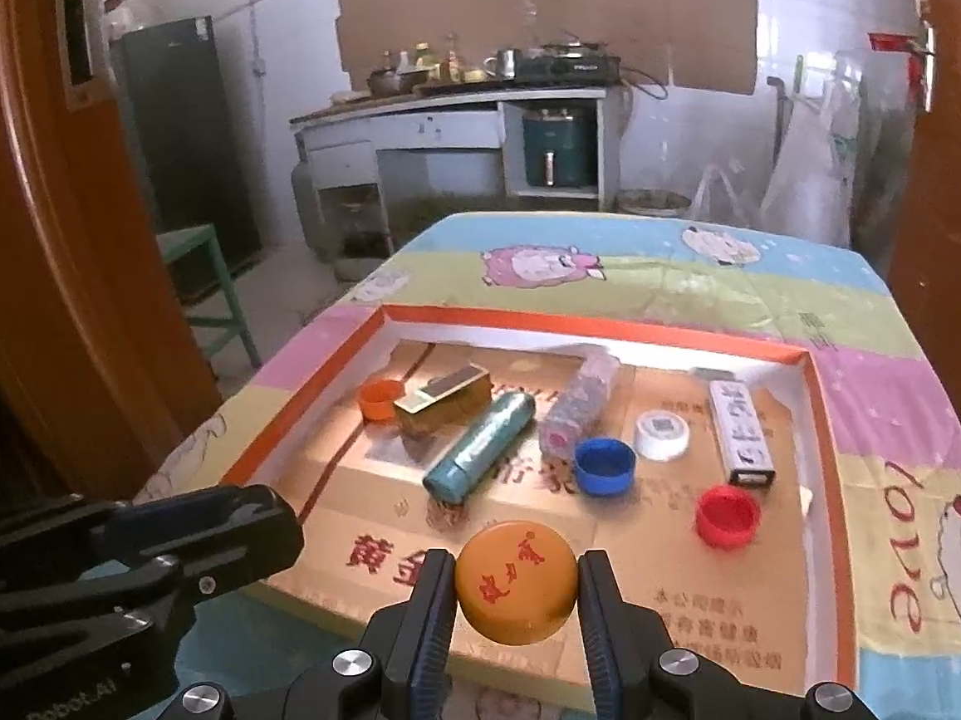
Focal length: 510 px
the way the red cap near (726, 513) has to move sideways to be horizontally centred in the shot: left.
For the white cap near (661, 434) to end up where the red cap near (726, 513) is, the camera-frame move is 2 centimetres to the right, 4 centimetres down and 3 centimetres back.
